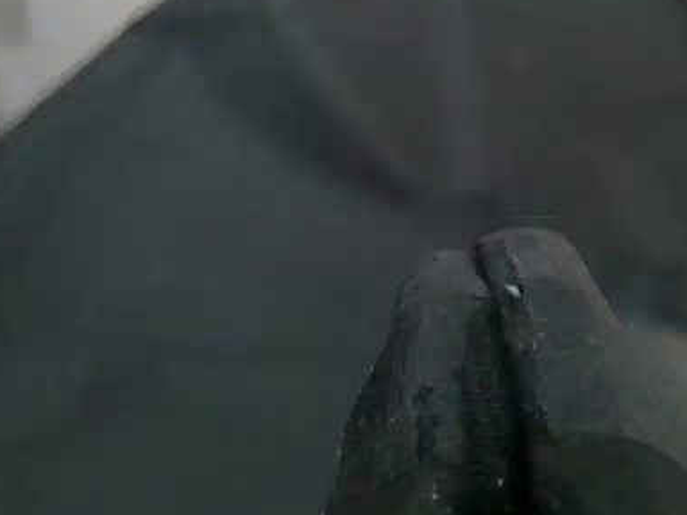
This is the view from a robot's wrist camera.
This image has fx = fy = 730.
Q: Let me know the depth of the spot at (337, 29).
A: approximately 421 millimetres
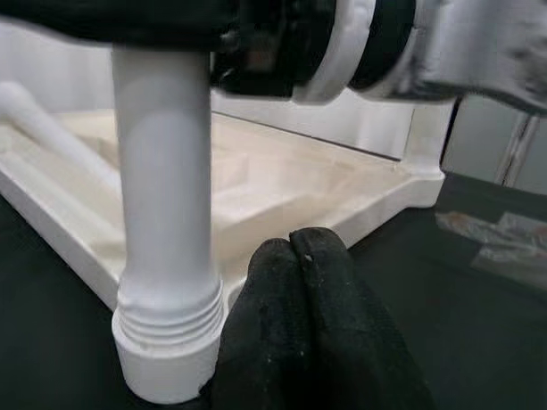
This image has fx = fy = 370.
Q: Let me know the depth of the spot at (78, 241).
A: approximately 227 millimetres
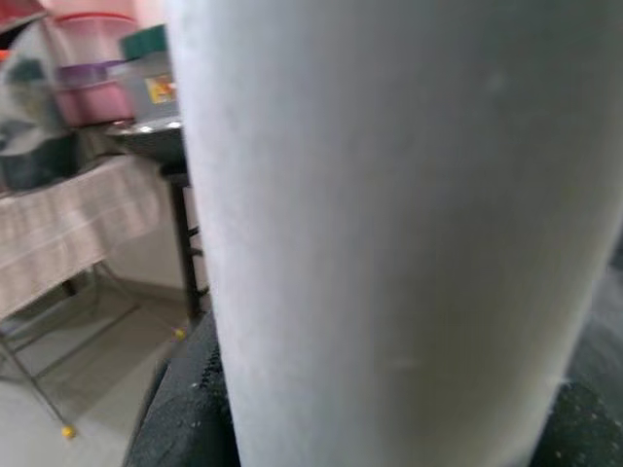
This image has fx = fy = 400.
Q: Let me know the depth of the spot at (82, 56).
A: approximately 982 millimetres
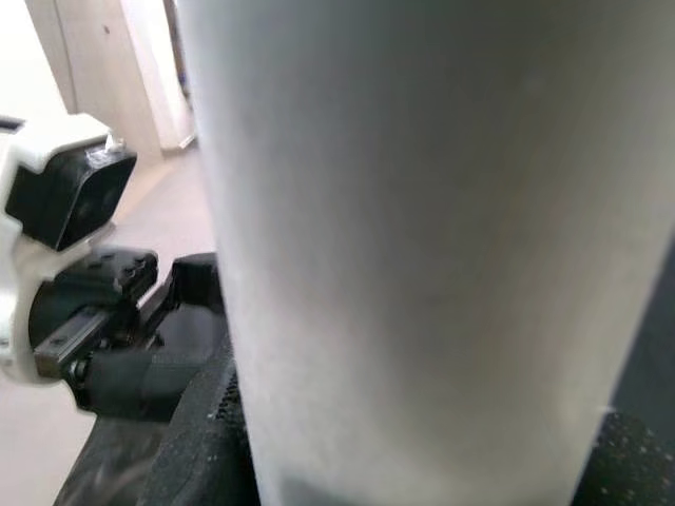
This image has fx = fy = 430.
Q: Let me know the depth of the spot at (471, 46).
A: approximately 39 millimetres
